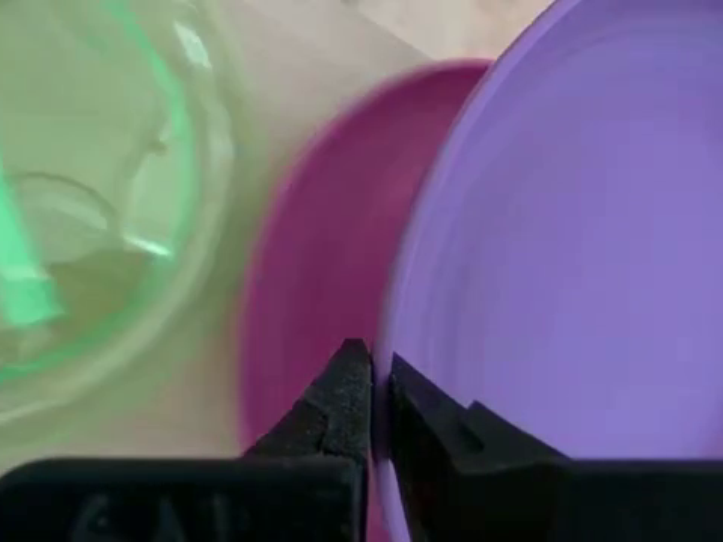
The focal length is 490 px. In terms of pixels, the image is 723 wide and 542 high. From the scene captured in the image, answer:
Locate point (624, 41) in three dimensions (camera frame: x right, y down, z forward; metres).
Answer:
(0.062, -0.055, 0.121)

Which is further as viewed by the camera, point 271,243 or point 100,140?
point 271,243

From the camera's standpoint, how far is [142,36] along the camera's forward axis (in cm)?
12.7

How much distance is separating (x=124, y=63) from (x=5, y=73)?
0.028m

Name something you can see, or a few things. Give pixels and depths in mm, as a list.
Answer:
- magenta plate (317,288): 156 mm

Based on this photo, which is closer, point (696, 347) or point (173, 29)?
point (173, 29)

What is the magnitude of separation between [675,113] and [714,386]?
0.295 feet

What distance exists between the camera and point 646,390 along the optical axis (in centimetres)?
15.4

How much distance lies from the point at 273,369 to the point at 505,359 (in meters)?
0.067

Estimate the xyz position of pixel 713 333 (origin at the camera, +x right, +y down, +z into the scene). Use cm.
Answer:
(10.9, 2.0, 16.1)

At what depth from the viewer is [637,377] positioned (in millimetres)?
151

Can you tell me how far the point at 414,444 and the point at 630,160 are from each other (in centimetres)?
10.3

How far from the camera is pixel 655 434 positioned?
0.519 ft

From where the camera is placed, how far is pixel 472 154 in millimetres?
111

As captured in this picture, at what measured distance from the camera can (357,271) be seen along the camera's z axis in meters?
0.163

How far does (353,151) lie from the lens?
16.0cm

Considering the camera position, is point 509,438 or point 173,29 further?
point 173,29

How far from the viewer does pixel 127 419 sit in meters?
0.123
